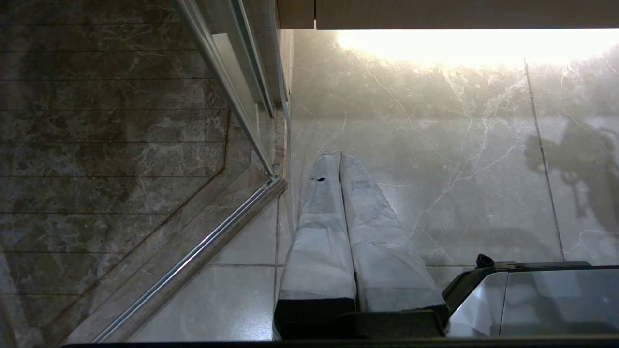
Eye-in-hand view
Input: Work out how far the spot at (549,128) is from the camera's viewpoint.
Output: 71.1 centimetres from the camera.
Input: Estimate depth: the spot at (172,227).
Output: 64.2 centimetres from the camera.
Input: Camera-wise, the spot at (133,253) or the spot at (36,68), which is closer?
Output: Going with the spot at (133,253).
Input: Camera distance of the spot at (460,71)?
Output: Around 75.1 centimetres.
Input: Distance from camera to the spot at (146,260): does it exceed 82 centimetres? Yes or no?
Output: No
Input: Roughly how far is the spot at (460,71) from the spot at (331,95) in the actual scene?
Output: Roughly 31.7 centimetres in a straight line.
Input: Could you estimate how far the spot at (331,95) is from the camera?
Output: Maybe 74.0 centimetres.
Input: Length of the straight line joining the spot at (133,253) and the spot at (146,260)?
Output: That's roughly 3.0 centimetres.
